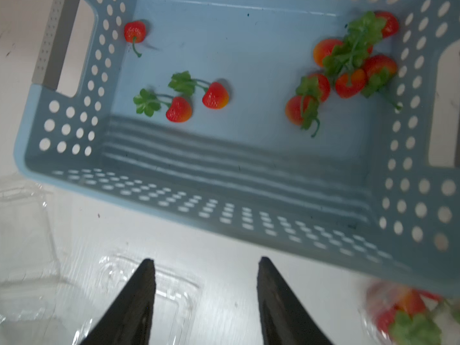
<question>teleop check: sideways distance from claw to the basket at column 345, row 198? I need it in mm. Number only. Use signs: + is right.</question>
<answer>131</answer>
<question>Give the lateral move that would center the gripper on the strawberry at column 135, row 32. I need it in mm. Number only. Count right as positive.</question>
<answer>-71</answer>
<question>What vertical correction in the tool frame aligns the tool tip with the strawberry at column 135, row 32? I need it in mm. Number only. Use signs: + is down.</question>
<answer>-90</answer>
<question>how much further does the gripper need to advance to be level with the basket at column 345, row 198
I need it in mm. Number only.</question>
<answer>94</answer>
<question>In gripper-forward terms, how far away is the strawberry at column 135, row 32 from the tips? I need it in mm. Number only.</question>
<answer>201</answer>
